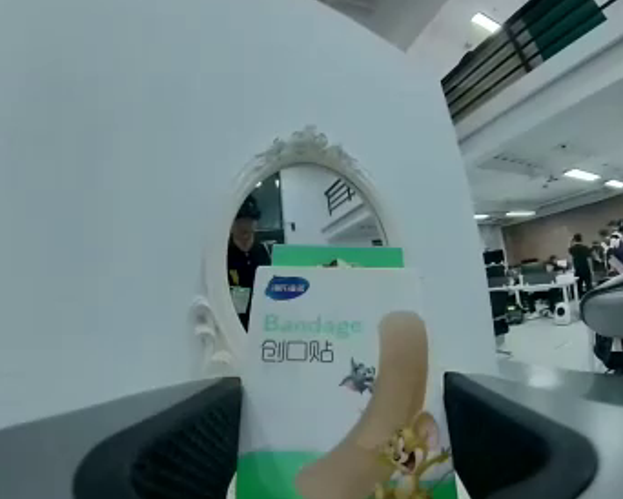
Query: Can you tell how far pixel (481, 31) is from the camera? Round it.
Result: 400 cm.
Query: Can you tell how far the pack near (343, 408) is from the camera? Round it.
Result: 8 cm.
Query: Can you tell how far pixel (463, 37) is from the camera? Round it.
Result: 414 cm.
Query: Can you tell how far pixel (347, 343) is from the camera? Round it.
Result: 9 cm.
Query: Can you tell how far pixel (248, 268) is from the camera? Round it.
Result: 70 cm.
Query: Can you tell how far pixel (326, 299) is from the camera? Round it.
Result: 10 cm.
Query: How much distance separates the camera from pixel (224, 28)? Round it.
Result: 77 cm.
